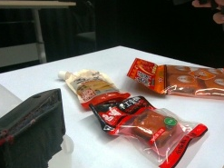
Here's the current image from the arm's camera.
what's the real distance the cream sauce pouch located at column 92, row 86 to the orange snack packet located at column 200, row 81
(Unit: millimeters) Answer: 227
Find the distance between the cream sauce pouch located at column 92, row 86 and the camera. (Unit: millimeters) Answer: 386
What's the camera depth reading for the surface at column 158, row 161 in millimeters? Answer: 228
Work out which of the red-and-black packet located at column 147, row 127 and the orange snack packet located at column 200, row 81 is closer to the camera. Answer: red-and-black packet
From the surface at column 81, row 146, how far is the red-and-black packet located at column 147, row 127 in millimeters? Answer: 89
What's the 3D distance the surface at column 158, row 161 to the surface at column 58, row 35 in millimeters? Answer: 2399
